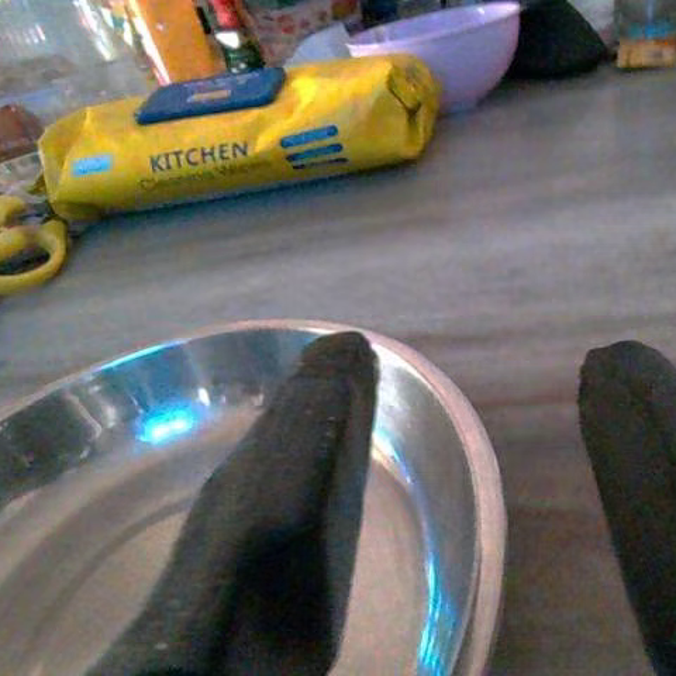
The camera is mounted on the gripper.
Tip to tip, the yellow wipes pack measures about 24.6 cm.
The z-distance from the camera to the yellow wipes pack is 32.7 cm.
